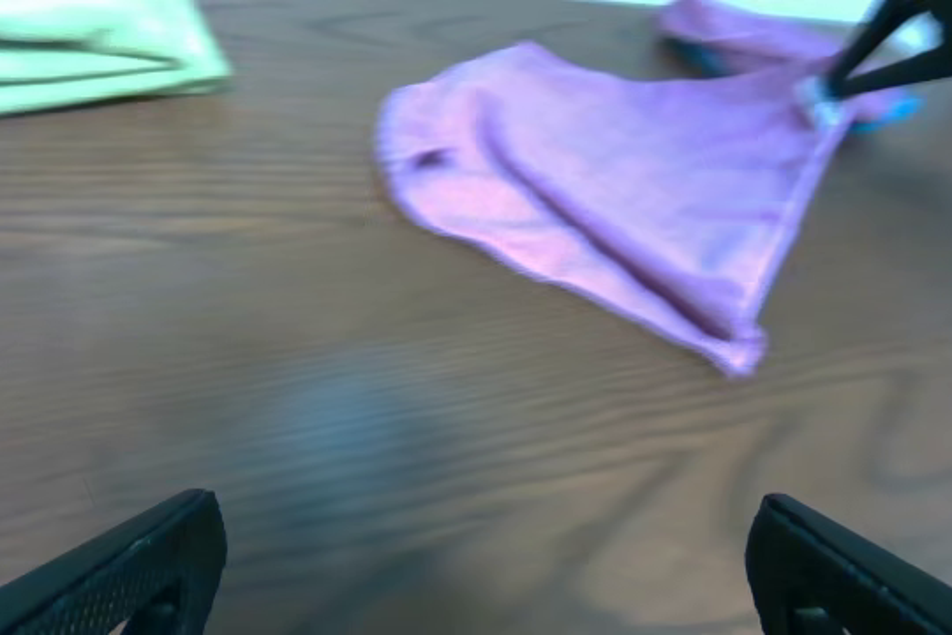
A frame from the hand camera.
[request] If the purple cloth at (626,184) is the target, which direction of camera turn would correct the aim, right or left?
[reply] Right.
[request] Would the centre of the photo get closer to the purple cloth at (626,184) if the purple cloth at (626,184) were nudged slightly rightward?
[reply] No.
